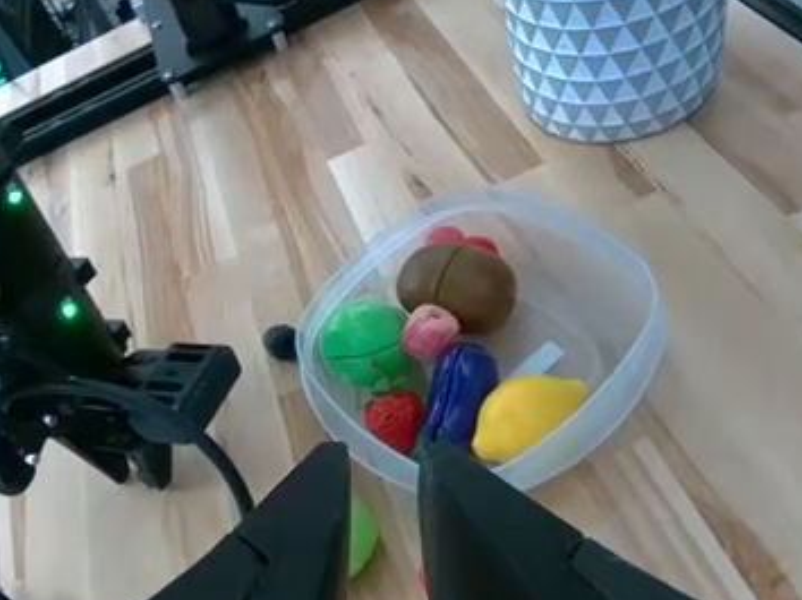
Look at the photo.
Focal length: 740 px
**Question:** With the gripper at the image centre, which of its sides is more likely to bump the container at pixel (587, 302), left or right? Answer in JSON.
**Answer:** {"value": "right"}

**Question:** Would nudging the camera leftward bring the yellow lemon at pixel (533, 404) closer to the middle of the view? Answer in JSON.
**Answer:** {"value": "no"}

